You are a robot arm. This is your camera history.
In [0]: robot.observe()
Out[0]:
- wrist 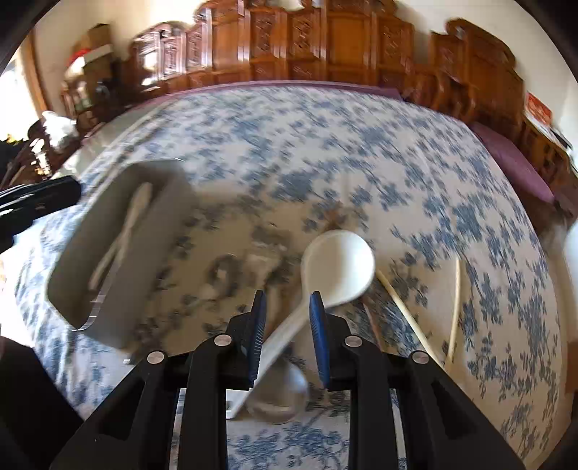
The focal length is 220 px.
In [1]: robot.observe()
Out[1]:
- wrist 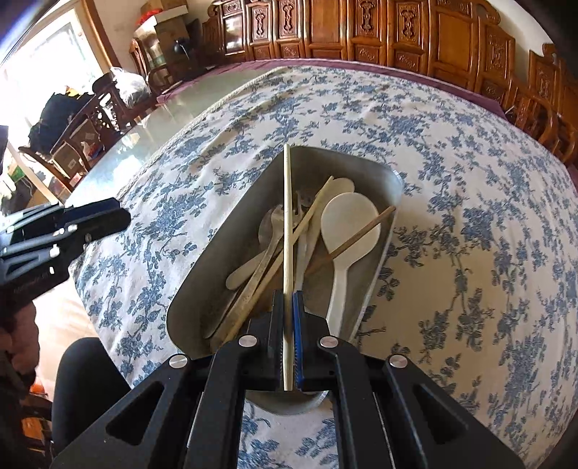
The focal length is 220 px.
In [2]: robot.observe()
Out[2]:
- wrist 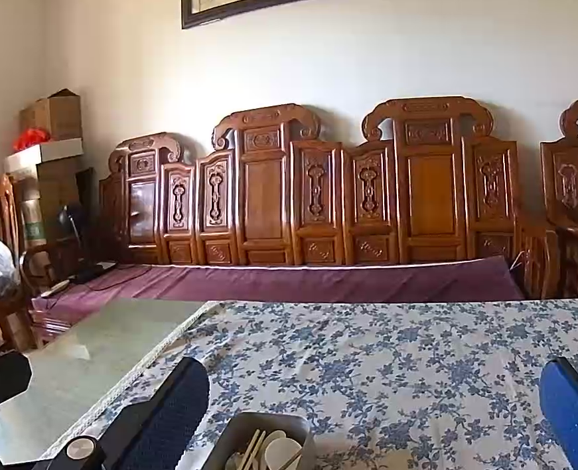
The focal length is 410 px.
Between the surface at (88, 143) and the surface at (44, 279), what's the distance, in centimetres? The distance from the surface at (88, 143) to the surface at (44, 279) is 85.5 centimetres.
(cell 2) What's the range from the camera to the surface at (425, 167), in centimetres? Relative to the camera, the surface at (425, 167) sits at a depth of 151.0 centimetres.
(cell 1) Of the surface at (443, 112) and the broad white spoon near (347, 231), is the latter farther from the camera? No.
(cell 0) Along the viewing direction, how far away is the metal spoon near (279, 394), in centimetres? The depth of the metal spoon near (279, 394) is 13.1 centimetres.
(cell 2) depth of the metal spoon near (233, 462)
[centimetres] The distance from the camera to the metal spoon near (233, 462) is 50.5 centimetres.
